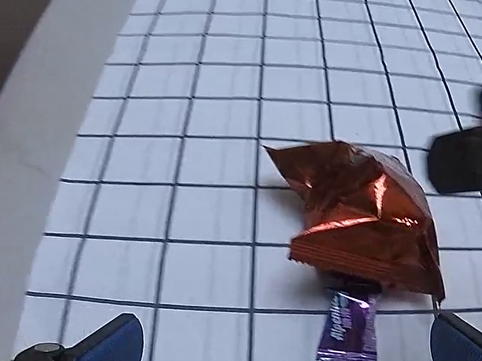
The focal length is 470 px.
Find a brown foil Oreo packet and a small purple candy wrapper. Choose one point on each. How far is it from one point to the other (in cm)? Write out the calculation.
Brown foil Oreo packet: pixel (364, 221), depth ≈ 20.4 cm
Small purple candy wrapper: pixel (347, 330), depth ≈ 21.9 cm
Difference in the image plane ≈ 5.4 cm
Depth difference = 21.9 − 20.4 = 1.5 cm
Distance = √(difference in the image plane² + depth difference²) = √(5.4² + 1.5²) = 5.6 cm
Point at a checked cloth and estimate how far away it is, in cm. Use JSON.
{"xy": [292, 54], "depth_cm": 35.3}
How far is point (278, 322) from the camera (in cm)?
22.6
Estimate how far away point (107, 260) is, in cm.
23.8
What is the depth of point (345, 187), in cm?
21.8
